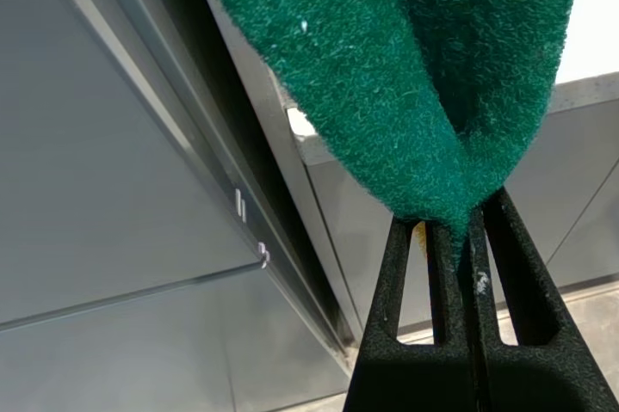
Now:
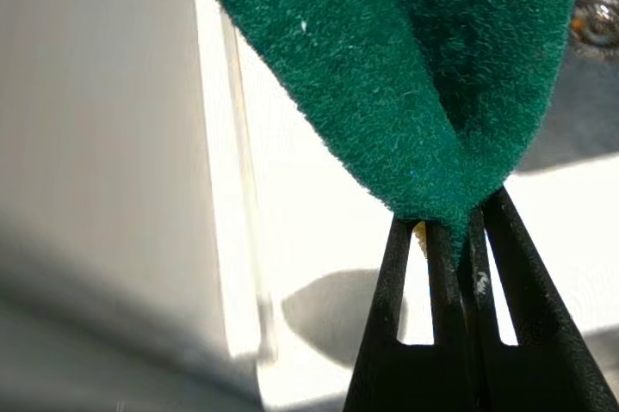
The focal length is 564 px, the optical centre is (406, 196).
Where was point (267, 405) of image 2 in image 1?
[297, 136]
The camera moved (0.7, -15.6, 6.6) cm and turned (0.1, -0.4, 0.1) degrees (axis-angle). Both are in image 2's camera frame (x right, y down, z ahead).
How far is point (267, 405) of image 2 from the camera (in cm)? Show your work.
In image 1: (297, 136)
Lens distortion: small
With the camera's turn undone = (297, 136) rotated by (-0.1, 0.4, -0.1) degrees = (301, 137)
Shift in y = 137 - 405 = -268 px
Pixels from centre = 137 - 196 = -59 px
Depth = (focal length * move down - pixels from centre * move ahead) / shift = (564 * (-15.6) - (-59) * 6.6) / (-268) = (-8798.4 - (-389.4)) / (-268) = -8409 / (-268) = 31.4 cm
